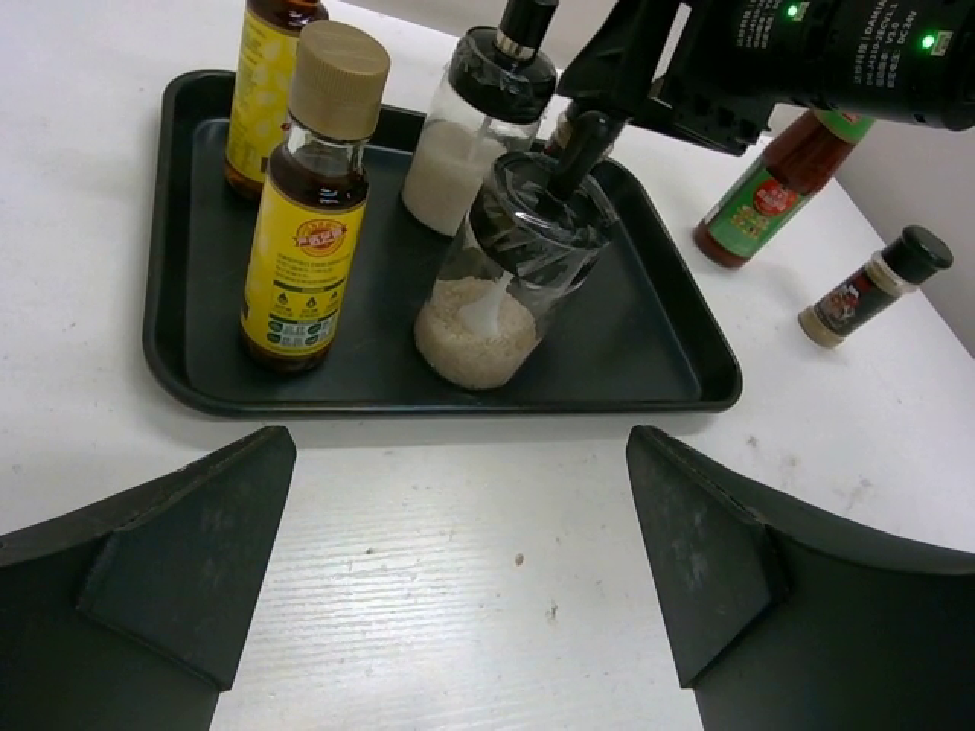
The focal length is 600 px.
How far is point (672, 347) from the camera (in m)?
0.411
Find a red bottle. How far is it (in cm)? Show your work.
Location: (800, 160)
Edge pixels: (760, 159), (804, 203)
Size in the image = sqrt((804 - 760)^2 + (203 - 159)^2) = 62 px
Real size ≈ 4.7 cm
Depth = focal length * real size / size in the image = 600 * 4.7 / 62 = 45.5 cm
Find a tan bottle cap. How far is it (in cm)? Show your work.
Location: (343, 64)
Edge pixels: (295, 71), (382, 91)
Size in the image = sqrt((382 - 295)^2 + (91 - 71)^2) = 89 px
Real size ≈ 2.7 cm
Depth = focal length * real size / size in the image = 600 * 2.7 / 89 = 18.2 cm
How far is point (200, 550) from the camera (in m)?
0.102
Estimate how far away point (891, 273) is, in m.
0.436
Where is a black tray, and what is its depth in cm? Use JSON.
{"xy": [637, 343], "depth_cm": 39.8}
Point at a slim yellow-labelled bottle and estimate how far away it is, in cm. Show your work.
Location: (316, 189)
Edge pixels: (264, 189), (364, 208)
Size in the image = sqrt((364 - 264)^2 + (208 - 189)^2) = 102 px
Real size ≈ 3.6 cm
Depth = focal length * real size / size in the image = 600 * 3.6 / 102 = 21.2 cm
